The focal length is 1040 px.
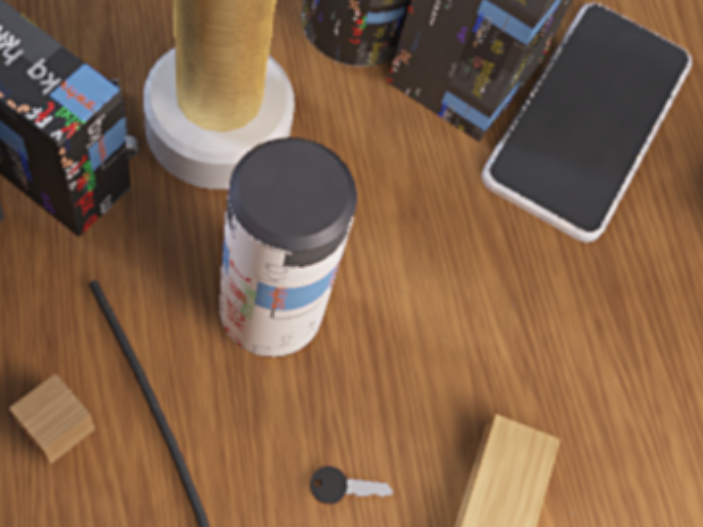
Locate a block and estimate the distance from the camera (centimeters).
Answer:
(500, 510), 49.5 centimeters

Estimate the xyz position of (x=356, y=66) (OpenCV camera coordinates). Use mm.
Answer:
(3, -115, 609)

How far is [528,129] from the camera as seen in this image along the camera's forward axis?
1.979 ft

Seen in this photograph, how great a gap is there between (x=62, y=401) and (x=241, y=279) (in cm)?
10.7

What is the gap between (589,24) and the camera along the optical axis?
0.642m

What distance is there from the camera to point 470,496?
1.630 ft

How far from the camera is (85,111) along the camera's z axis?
46.8 cm

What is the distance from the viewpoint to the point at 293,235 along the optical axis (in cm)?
41.2

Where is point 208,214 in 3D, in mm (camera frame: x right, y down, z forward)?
(-78, -27, 560)

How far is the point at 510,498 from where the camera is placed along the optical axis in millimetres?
499

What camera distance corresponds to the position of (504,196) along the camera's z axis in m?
0.588

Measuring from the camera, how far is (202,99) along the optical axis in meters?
0.517
